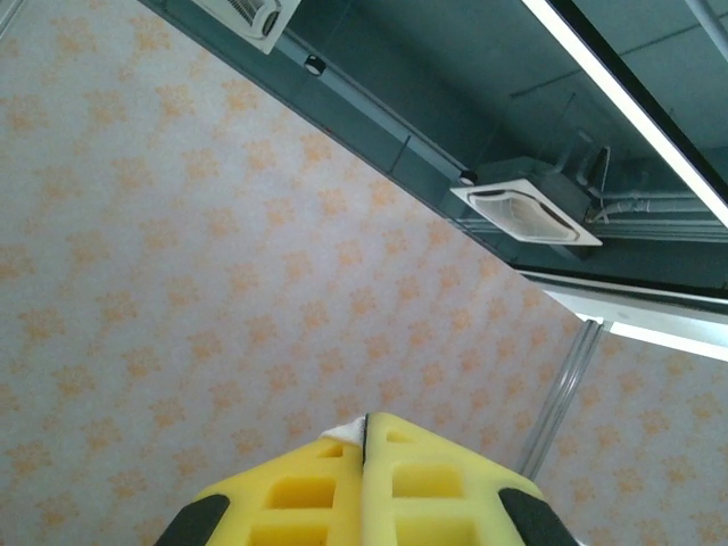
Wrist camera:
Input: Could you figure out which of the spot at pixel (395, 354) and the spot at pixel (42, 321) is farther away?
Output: spot at pixel (395, 354)
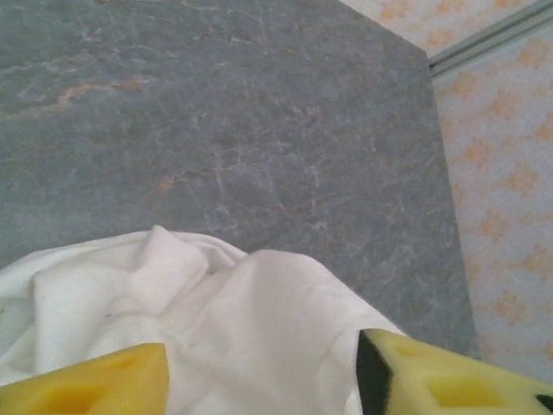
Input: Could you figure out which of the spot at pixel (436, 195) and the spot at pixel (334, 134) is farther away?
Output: spot at pixel (436, 195)
